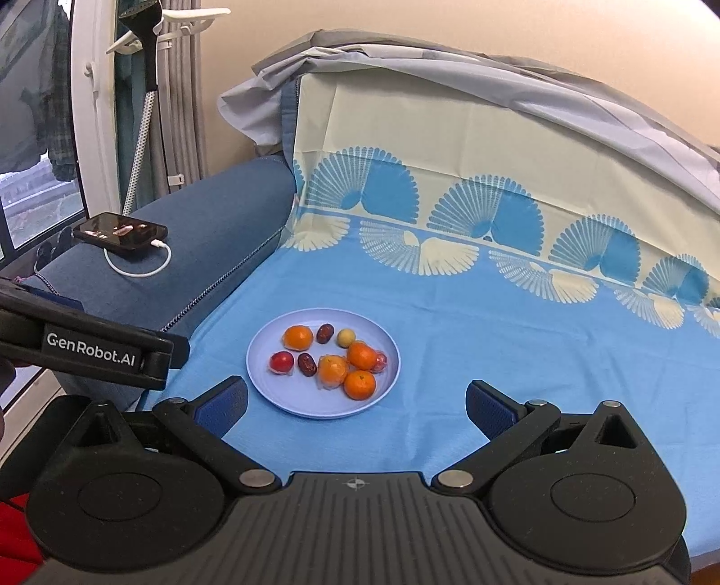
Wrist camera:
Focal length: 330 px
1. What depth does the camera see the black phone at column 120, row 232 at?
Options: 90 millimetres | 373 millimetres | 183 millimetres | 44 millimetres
373 millimetres
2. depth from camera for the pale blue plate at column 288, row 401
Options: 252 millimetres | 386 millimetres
386 millimetres
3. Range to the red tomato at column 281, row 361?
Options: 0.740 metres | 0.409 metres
0.409 metres
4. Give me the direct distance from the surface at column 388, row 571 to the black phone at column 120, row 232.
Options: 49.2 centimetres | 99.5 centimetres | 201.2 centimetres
49.2 centimetres
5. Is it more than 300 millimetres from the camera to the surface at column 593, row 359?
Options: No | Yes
Yes
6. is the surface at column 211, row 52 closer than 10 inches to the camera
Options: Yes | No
No
